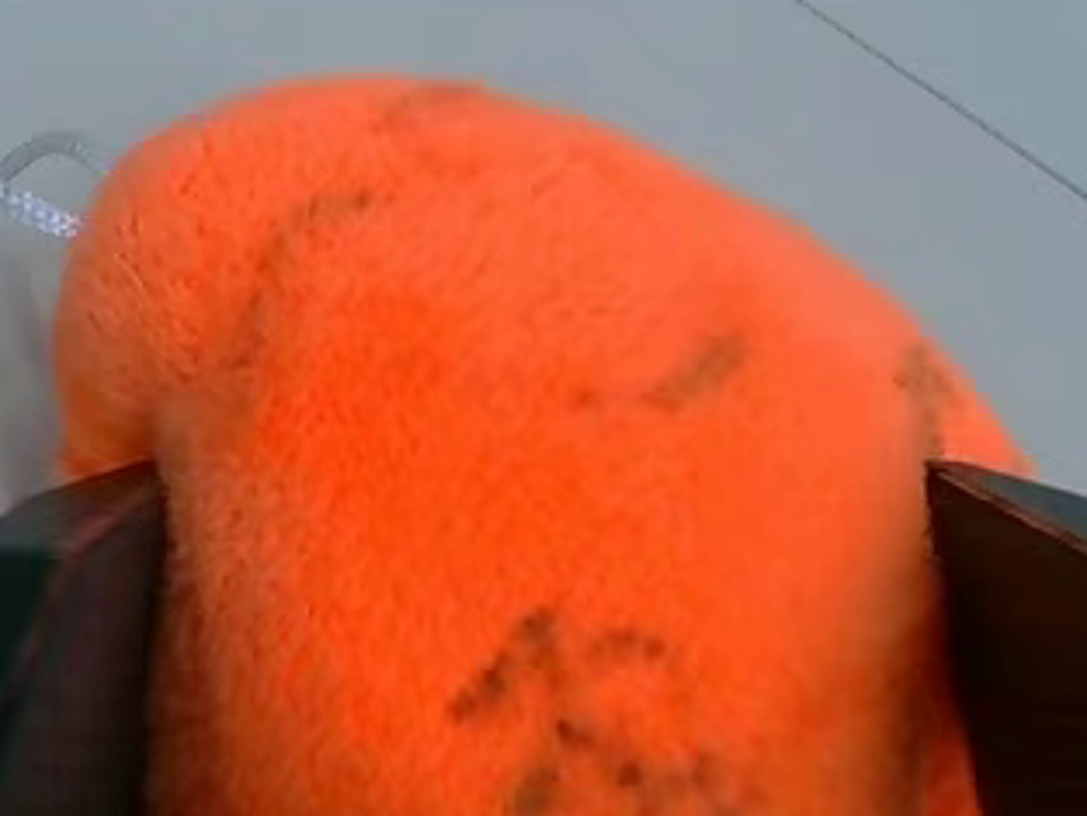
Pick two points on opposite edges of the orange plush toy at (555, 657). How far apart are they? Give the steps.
True size ~ 5.0 cm
Endpoints: (159, 678), (936, 637)
Apparent size = sqrt((936 - 159)**2 + (678 - 637)**2) = 778 px
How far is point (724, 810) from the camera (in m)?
0.07
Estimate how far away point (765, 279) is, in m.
0.10
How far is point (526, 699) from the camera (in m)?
0.07
